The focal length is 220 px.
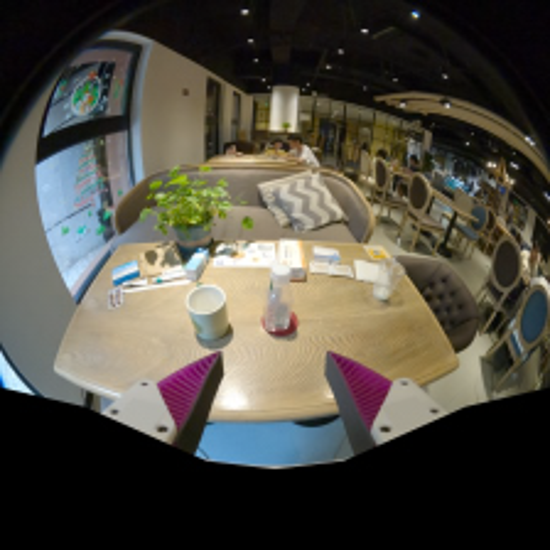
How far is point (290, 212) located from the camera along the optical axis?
4.523 feet

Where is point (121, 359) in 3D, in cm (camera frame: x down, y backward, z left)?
(20.0, -37.3, 36.0)

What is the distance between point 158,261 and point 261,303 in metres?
0.38

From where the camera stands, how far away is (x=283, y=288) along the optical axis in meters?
0.42

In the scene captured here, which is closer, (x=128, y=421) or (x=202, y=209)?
(x=128, y=421)

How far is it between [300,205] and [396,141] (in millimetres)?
6116

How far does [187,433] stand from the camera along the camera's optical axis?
2.72 inches

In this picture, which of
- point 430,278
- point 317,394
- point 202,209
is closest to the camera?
point 317,394

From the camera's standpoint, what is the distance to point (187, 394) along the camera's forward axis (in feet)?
0.30

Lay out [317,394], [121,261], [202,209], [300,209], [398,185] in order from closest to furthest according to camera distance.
[317,394]
[202,209]
[121,261]
[300,209]
[398,185]

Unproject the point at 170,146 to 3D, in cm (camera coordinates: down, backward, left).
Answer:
(-145.1, -188.8, 118.5)

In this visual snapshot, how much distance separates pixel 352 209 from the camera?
140.4cm

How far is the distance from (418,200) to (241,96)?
520.0cm

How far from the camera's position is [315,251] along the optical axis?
2.412 ft

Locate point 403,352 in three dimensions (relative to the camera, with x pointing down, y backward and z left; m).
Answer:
(0.198, -0.446, -0.326)

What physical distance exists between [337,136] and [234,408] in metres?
6.59

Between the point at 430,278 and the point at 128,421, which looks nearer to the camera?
the point at 128,421

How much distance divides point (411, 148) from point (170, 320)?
7.42 m

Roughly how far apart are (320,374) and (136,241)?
1239mm

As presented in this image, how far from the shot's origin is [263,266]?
0.69 meters

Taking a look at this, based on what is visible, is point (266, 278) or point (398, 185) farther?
point (398, 185)

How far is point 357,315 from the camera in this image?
546 millimetres

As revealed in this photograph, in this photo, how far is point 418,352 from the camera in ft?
1.45
